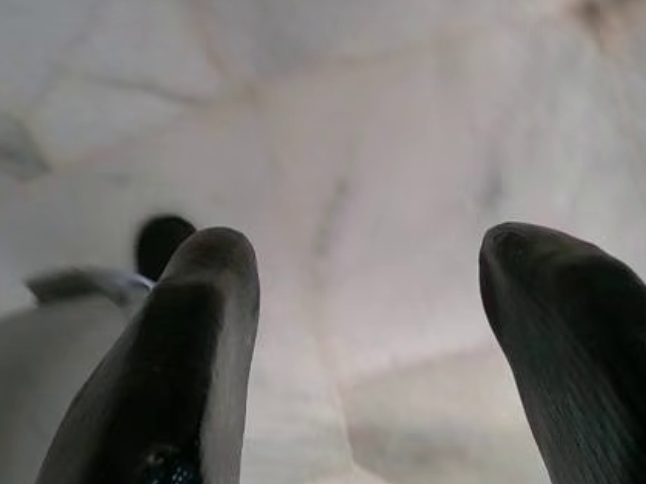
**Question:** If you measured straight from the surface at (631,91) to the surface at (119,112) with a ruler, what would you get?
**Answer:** 21.4 inches

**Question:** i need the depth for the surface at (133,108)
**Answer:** 24.6 inches

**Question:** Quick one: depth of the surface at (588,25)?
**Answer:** 26.0 inches

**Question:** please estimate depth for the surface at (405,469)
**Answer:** 26.8 inches

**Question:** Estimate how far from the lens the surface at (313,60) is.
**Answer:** 25.0 inches

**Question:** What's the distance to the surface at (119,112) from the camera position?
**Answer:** 24.5 inches

